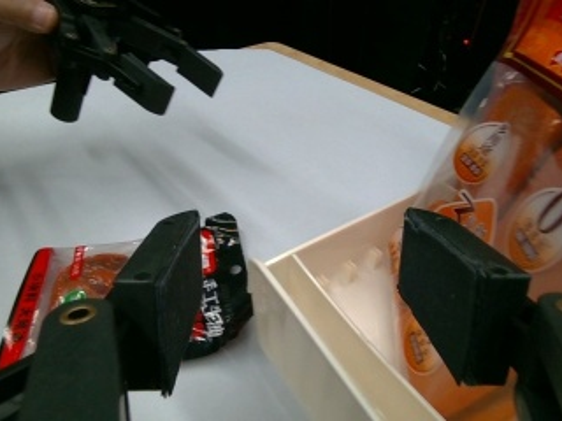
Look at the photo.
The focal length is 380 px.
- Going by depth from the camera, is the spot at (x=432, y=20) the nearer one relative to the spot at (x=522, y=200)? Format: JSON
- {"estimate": false}
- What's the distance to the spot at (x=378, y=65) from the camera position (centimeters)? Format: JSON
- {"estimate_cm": 162.5}
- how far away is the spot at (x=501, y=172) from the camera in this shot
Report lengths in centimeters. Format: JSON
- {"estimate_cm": 19.0}
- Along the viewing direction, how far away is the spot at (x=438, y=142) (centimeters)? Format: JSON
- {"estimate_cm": 44.2}
